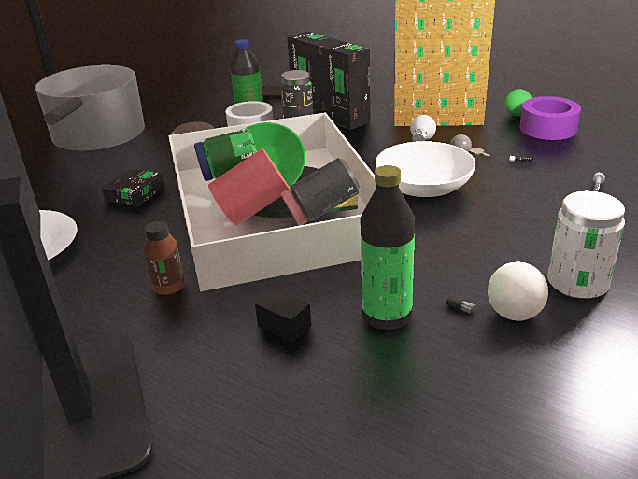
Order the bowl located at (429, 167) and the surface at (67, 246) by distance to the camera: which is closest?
the surface at (67, 246)
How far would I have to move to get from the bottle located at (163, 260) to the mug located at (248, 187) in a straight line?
0.179 m
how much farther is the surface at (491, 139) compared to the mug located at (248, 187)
0.318 m
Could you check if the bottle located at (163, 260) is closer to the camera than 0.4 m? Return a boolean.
false
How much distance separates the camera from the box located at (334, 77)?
1.363 m
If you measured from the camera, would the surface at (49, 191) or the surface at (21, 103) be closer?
the surface at (49, 191)
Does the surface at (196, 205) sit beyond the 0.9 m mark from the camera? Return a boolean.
true
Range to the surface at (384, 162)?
1.180 m
